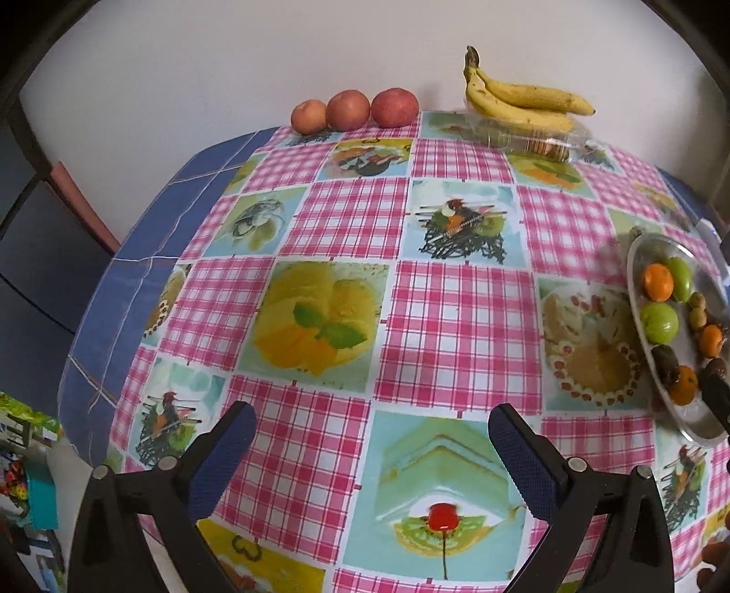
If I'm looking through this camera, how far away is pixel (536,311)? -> 19.8 cm.
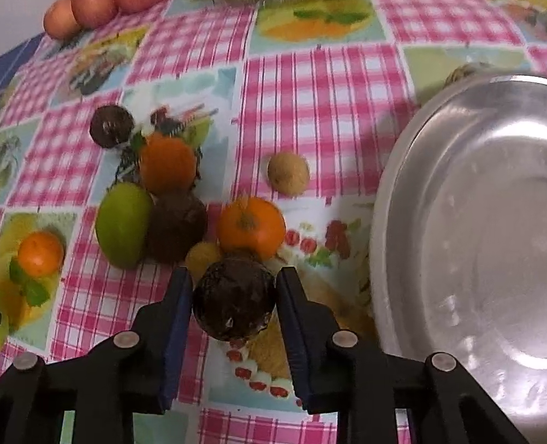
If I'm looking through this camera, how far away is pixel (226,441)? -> 14.8 cm.
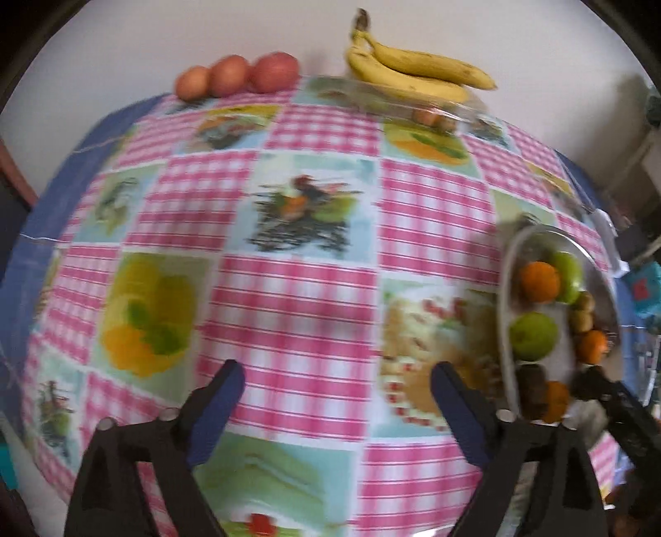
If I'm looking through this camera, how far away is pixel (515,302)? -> 18.3 cm.
